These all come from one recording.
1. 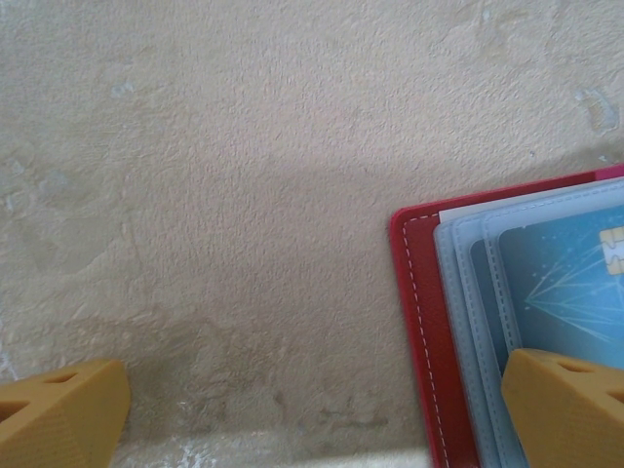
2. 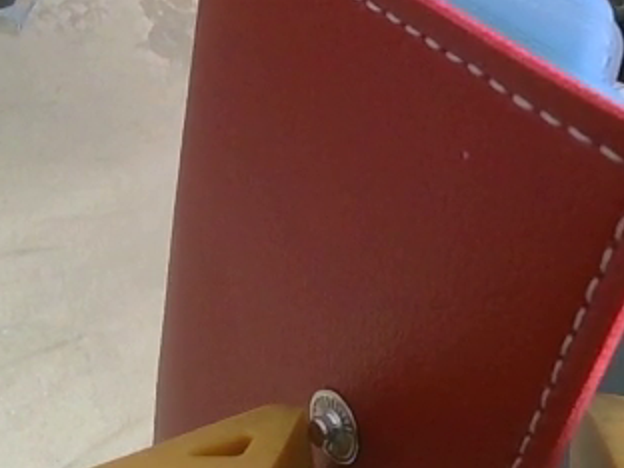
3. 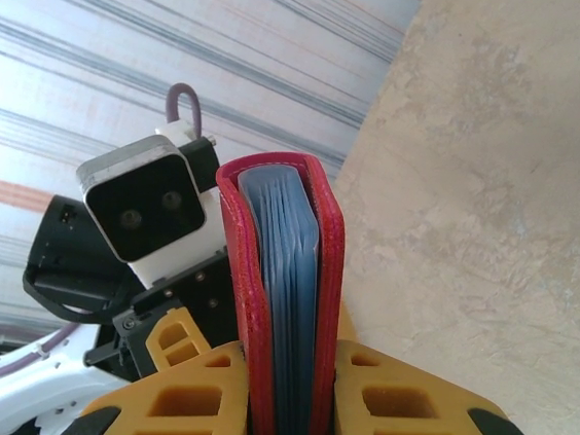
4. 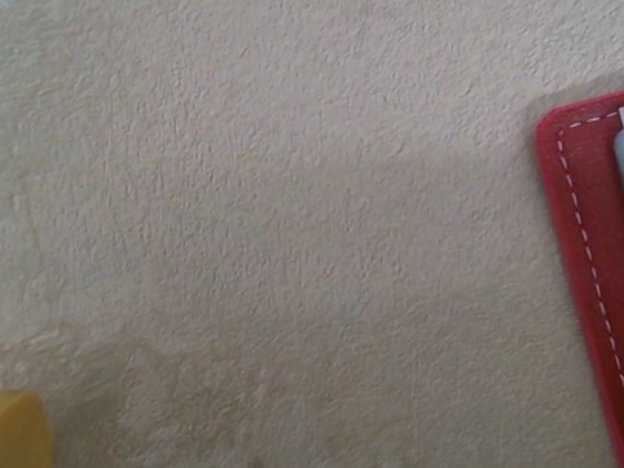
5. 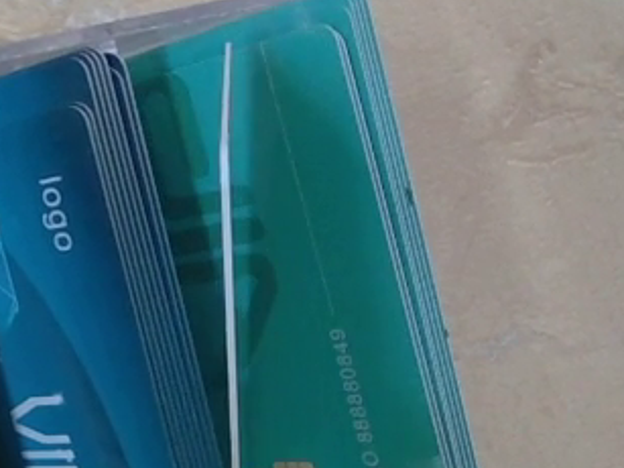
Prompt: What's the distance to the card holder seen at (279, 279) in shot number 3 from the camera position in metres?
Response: around 0.065 meters

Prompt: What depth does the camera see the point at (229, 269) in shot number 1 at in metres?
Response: around 0.097 meters

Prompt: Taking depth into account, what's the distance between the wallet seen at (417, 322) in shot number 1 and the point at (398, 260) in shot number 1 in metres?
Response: around 0.017 meters

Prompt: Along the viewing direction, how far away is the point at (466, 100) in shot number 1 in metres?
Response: around 0.101 meters

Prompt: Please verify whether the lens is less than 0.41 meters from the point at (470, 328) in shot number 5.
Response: yes

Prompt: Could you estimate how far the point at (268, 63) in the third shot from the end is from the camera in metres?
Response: around 0.610 meters

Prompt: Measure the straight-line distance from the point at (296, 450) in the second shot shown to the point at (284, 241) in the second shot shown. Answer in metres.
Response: around 0.025 meters

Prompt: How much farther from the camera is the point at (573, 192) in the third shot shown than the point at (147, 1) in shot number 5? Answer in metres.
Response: 0.124 meters

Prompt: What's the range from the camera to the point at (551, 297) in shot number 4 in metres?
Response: around 0.097 meters

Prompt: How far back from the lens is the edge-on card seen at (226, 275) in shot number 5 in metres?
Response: around 0.116 meters

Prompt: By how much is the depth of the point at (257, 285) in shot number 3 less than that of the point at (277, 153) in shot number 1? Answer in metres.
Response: 0.033 meters

